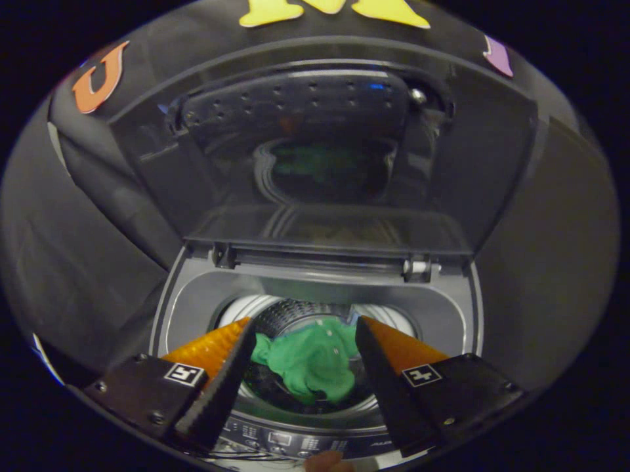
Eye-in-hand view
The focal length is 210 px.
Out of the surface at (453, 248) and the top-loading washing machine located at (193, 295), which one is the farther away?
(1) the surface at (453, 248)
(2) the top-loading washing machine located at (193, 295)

(2) the top-loading washing machine located at (193, 295)

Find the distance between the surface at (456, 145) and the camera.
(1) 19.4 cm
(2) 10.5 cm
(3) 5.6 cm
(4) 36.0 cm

(2) 10.5 cm

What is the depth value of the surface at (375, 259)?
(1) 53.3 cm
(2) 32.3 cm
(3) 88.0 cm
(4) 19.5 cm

(4) 19.5 cm

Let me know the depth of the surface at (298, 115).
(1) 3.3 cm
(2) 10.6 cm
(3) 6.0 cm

(2) 10.6 cm

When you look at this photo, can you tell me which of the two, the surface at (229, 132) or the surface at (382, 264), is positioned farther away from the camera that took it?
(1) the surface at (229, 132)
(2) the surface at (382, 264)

(2) the surface at (382, 264)

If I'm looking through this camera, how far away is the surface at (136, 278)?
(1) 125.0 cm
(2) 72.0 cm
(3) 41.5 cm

(2) 72.0 cm

